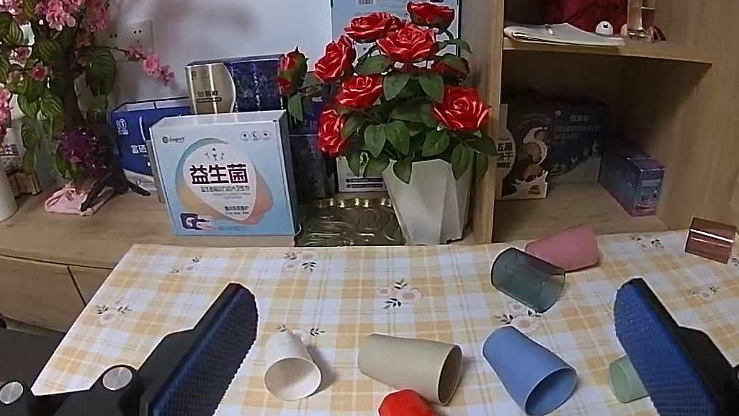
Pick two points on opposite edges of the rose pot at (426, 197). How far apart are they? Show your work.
Physical size ≈ 13.5 cm
Opposite edges: (394, 208), (469, 196)
Size in pixels = √((469 - 394)² + (208 - 196)²) = 76 px
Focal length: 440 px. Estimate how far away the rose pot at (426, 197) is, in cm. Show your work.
Distance = focal length × physical size / size in pixels = 440 × 13.5 / 76 = 78.2 cm
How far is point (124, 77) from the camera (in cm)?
97.1
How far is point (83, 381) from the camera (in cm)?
39.3
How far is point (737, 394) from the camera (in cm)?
6.0
